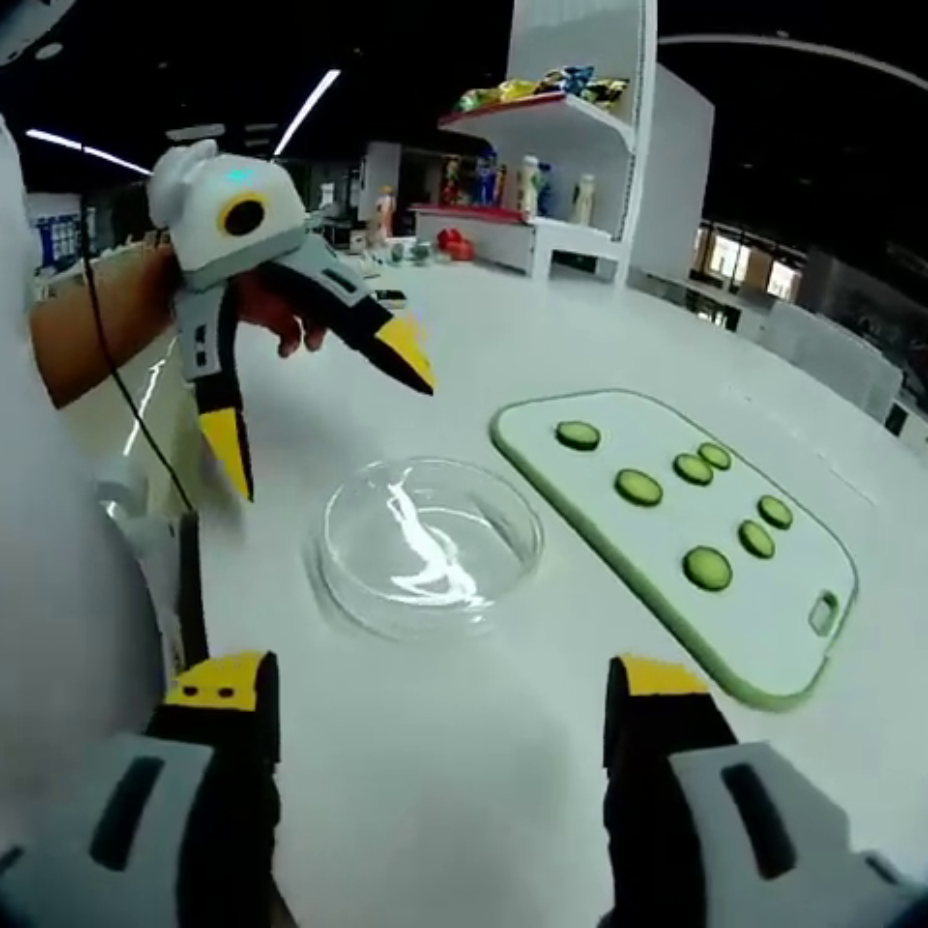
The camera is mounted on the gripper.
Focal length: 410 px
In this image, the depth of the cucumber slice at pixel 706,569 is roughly 18 cm.
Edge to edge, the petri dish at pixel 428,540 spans 11 cm.
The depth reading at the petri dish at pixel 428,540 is 20 cm.
